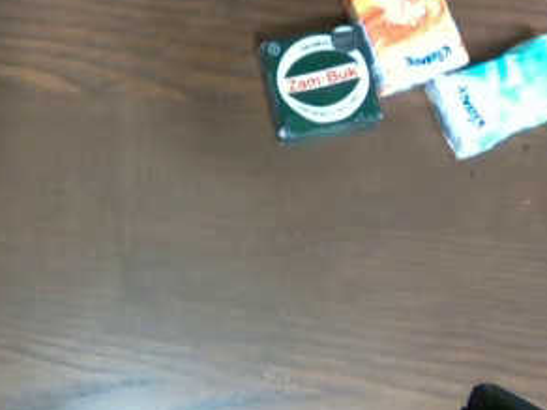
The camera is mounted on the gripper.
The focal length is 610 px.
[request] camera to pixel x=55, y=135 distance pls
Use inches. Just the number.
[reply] 15.1
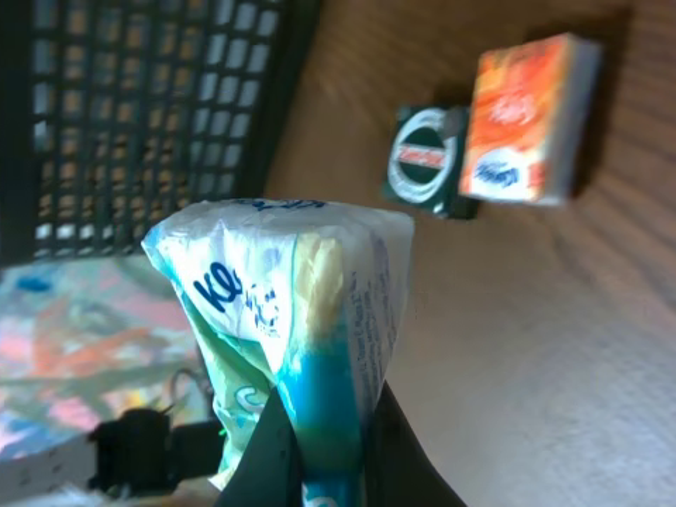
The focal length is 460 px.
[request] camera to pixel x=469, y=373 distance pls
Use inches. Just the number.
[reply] 10.7
